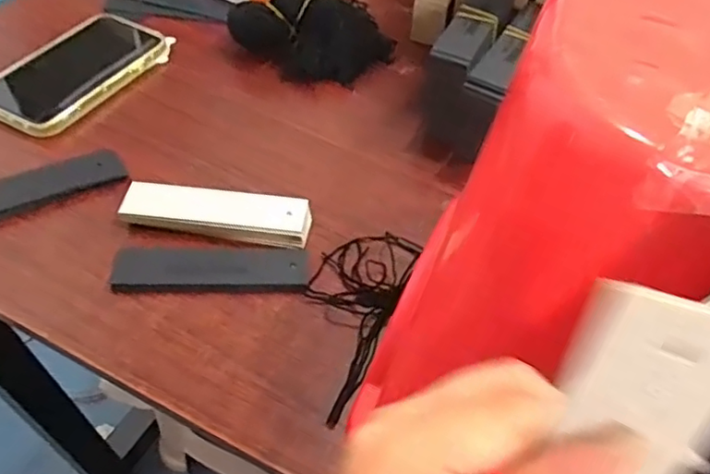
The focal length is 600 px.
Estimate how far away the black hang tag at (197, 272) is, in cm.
40.3
